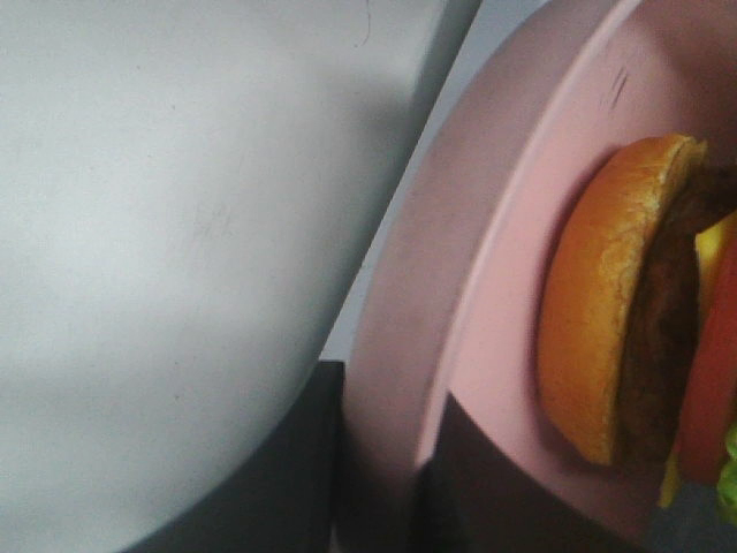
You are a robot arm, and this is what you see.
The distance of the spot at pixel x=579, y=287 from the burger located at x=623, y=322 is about 1.3 centimetres.
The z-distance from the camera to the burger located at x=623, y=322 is 13.8 centimetres.
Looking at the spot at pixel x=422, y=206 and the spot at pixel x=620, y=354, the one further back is the spot at pixel x=620, y=354.
